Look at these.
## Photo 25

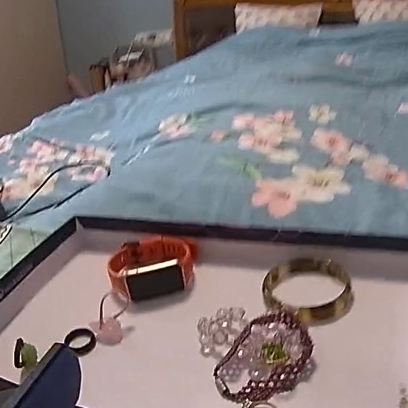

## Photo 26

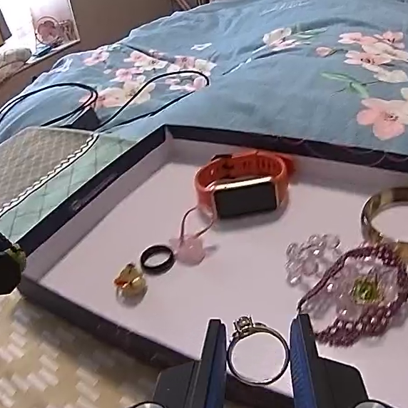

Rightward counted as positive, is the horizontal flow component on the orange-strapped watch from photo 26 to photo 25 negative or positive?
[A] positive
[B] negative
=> B
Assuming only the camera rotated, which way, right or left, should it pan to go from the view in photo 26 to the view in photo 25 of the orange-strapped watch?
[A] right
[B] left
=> A
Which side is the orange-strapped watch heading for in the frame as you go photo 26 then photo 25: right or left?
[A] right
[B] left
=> B
